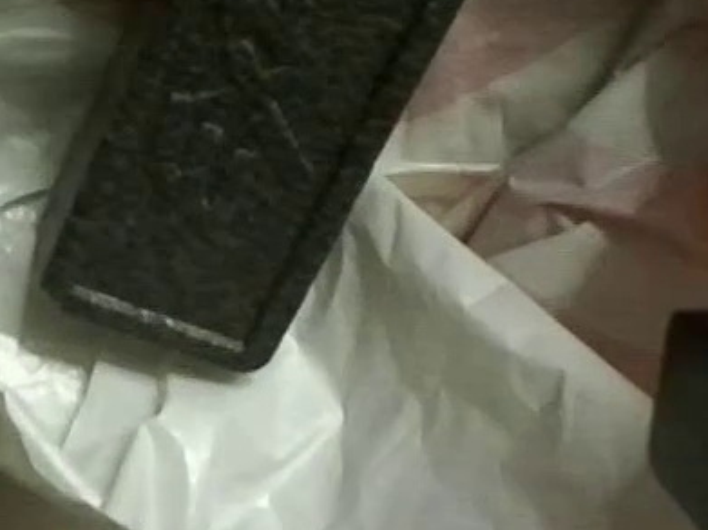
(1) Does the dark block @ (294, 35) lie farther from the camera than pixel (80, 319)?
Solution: nope
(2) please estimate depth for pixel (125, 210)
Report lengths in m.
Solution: Pixel (125, 210) sits about 0.262 meters away.
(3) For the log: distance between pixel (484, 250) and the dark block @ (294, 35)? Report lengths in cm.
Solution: It comes to 7.9 centimeters.
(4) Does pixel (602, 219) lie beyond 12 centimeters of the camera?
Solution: yep
